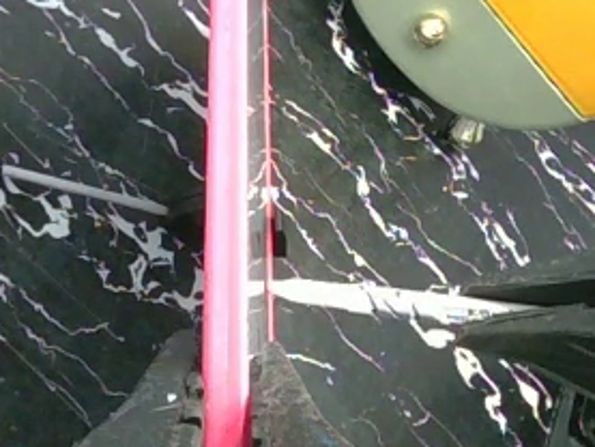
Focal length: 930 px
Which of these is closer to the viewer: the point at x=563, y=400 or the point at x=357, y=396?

The point at x=357, y=396 is closer to the camera.

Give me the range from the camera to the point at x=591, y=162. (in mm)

823 mm.

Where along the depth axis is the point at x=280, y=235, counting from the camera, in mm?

Close to 516 mm.

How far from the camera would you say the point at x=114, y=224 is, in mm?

About 443 mm.

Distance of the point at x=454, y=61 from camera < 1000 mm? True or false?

True.

